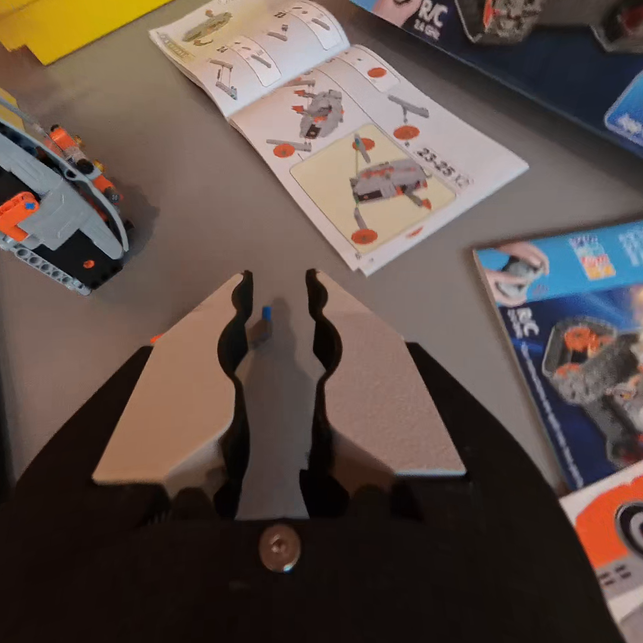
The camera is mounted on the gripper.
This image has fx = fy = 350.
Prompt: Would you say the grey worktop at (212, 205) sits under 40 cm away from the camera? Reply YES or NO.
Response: YES

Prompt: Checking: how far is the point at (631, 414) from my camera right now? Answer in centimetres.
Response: 16.8

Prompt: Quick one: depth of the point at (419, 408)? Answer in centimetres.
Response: 8.0

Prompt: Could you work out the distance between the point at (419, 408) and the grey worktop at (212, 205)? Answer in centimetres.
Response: 21.8

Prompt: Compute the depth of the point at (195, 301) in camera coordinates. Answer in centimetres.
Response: 21.5

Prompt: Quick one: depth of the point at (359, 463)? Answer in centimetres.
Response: 7.0

